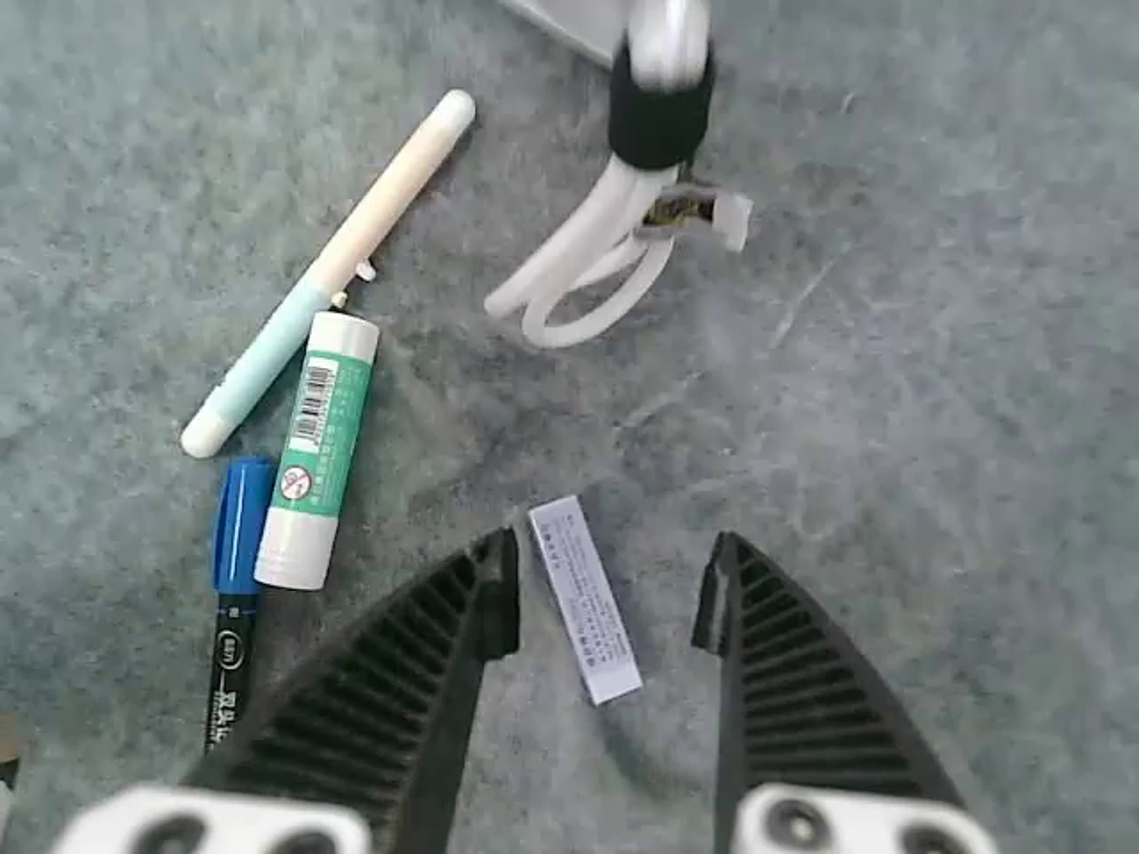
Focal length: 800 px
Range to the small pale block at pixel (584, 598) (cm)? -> 25.1 centimeters
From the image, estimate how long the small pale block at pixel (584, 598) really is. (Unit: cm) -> 6.3 centimeters
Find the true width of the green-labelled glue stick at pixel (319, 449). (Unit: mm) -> 20 millimeters
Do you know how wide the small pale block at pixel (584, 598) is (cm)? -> 1.7 centimeters
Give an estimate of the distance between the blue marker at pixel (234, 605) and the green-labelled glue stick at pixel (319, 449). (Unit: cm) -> 5.3 centimeters
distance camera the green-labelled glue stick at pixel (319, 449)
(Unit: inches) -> 9.6 inches
